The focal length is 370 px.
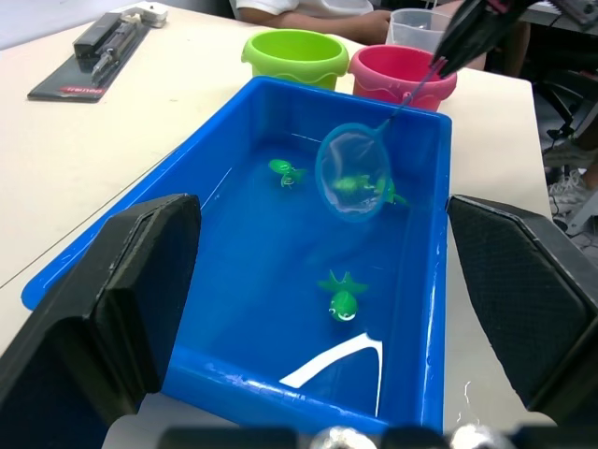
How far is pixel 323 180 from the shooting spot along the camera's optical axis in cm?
29.7

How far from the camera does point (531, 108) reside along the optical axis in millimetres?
551

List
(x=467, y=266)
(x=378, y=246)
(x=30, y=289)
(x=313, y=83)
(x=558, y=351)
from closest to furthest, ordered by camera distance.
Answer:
(x=558, y=351), (x=467, y=266), (x=30, y=289), (x=378, y=246), (x=313, y=83)

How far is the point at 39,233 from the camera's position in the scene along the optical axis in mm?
297

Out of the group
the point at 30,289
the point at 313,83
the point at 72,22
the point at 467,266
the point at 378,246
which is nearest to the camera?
the point at 467,266

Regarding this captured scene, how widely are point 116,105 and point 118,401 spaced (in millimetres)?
486

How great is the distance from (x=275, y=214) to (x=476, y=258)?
0.24 meters

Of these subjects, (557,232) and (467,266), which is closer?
(557,232)

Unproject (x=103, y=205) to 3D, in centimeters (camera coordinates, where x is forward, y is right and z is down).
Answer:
(32.4, -17.2, -1.6)

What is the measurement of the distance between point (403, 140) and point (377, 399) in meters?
0.22

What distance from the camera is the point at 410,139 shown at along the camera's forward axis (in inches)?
12.95

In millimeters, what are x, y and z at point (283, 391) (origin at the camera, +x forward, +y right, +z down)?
(149, -6, 68)

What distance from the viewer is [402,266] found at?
0.882 feet

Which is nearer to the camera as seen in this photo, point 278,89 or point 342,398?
point 342,398

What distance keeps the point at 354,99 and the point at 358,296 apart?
0.18 metres

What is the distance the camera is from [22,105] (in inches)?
18.10

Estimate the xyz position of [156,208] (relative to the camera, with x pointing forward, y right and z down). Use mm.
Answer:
(77, -29, -3)

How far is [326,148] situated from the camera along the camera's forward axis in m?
0.30

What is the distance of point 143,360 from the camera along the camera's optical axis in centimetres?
6.6

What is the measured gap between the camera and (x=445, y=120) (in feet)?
1.01

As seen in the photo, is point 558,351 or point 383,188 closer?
point 558,351

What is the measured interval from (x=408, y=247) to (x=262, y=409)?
6.48 inches
